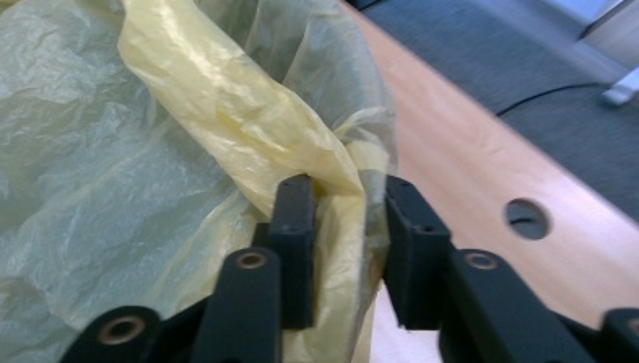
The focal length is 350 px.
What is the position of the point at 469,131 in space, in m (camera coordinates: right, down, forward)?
(0.187, -0.063, 0.445)

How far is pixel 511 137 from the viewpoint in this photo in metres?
0.441

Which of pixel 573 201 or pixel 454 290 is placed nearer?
pixel 454 290

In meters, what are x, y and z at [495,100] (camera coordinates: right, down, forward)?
(0.641, -0.297, 1.302)

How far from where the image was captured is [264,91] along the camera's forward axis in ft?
0.346

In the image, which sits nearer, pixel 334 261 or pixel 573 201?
pixel 334 261

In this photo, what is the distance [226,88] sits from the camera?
0.108 meters

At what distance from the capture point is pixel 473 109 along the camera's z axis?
461 millimetres

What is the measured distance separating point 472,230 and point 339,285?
1.135ft

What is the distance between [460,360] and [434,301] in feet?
0.045

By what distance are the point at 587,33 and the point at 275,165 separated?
1848 mm

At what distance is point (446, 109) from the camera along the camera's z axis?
0.461 meters

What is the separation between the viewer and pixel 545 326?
5.2cm

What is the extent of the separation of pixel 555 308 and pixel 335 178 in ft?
1.176

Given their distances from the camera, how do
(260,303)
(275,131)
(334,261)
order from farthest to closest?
(275,131) > (334,261) > (260,303)

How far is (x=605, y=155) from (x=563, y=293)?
112.4cm

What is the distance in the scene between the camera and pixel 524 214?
39.3 cm

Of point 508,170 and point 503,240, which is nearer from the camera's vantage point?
point 503,240

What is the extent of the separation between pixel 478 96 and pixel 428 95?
38.00 inches

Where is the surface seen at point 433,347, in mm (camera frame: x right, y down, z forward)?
(105, 153, 325)

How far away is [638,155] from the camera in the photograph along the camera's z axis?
47.09 inches

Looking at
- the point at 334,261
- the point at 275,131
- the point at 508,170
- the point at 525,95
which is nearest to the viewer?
the point at 334,261

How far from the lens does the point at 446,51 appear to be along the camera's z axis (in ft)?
4.664
